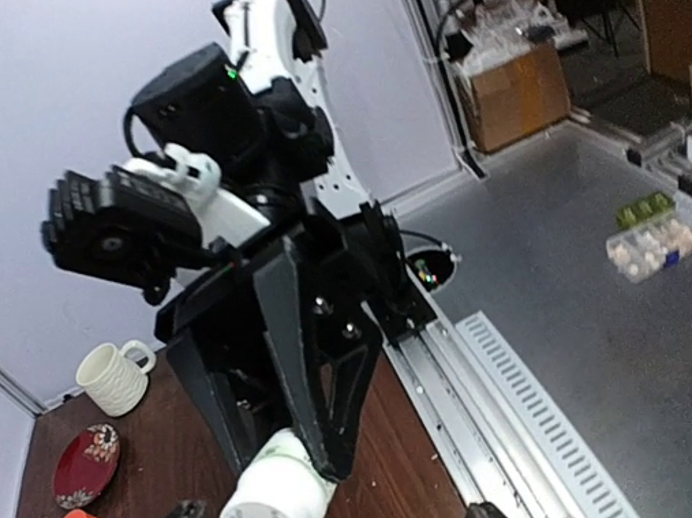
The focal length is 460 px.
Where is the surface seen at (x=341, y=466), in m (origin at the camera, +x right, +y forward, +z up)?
(-0.001, 0.140, -0.068)

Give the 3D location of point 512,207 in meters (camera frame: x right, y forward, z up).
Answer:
(0.258, 0.681, 0.082)

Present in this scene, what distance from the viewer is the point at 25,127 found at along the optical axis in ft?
1.879

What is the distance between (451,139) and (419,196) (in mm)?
120

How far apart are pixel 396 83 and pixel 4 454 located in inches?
39.02

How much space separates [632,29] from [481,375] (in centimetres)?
400.6

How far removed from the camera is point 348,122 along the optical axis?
0.734 metres

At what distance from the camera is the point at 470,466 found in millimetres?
408

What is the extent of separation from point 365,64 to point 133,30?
358 millimetres

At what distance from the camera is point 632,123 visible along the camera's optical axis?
2053 mm

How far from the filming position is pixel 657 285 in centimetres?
46.6

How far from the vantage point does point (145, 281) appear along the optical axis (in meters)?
0.155

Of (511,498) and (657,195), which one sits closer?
(511,498)

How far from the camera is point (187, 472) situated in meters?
0.529

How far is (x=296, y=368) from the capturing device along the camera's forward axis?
150mm

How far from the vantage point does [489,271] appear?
23.60 inches

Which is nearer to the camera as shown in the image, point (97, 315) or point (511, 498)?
point (511, 498)

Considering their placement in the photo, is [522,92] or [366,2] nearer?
[366,2]

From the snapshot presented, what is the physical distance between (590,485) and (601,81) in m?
2.962

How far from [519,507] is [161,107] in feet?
1.371

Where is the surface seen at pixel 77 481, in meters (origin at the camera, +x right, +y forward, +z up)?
(-0.420, 0.571, -0.342)

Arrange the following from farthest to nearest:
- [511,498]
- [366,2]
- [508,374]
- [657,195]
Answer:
[366,2]
[657,195]
[508,374]
[511,498]

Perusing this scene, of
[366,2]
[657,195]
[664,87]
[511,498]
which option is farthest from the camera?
[664,87]
